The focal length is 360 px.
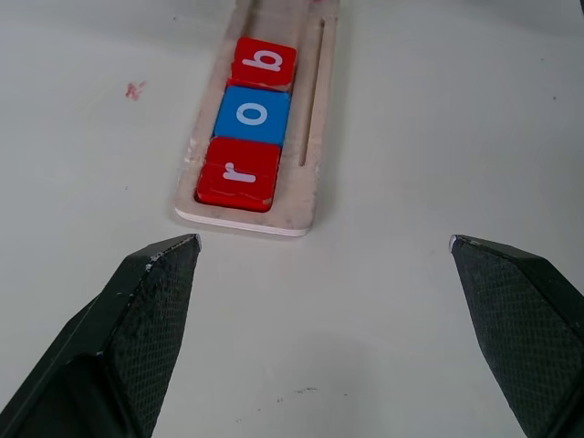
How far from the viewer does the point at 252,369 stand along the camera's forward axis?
0.413 feet

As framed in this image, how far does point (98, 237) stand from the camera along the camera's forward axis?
0.14 meters

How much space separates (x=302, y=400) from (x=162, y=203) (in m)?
0.09

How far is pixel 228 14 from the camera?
0.668 feet

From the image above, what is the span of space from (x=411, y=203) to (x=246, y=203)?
7.3 centimetres

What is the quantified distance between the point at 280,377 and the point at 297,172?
84 mm

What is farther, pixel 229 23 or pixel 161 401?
pixel 229 23

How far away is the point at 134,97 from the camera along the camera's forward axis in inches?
6.80

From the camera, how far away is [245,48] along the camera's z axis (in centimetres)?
18.1

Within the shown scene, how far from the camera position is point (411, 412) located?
0.12m

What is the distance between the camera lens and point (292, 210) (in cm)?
15.2

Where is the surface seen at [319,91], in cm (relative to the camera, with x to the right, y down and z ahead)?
(1.4, -6.6, 18.2)

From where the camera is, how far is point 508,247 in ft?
0.28

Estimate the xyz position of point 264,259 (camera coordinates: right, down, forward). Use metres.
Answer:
(-0.011, 0.015, 0.144)

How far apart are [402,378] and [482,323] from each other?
5.2 centimetres

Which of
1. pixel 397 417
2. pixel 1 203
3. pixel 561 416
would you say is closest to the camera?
pixel 561 416

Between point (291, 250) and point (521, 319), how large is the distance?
0.09 metres

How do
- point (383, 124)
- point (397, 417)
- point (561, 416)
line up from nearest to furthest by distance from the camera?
point (561, 416) < point (397, 417) < point (383, 124)

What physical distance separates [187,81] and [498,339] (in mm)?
170

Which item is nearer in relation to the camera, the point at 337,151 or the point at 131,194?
the point at 131,194

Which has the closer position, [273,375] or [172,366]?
[172,366]

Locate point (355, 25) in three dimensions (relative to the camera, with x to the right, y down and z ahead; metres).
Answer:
(0.037, -0.116, 0.211)

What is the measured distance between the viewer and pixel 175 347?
0.266 feet
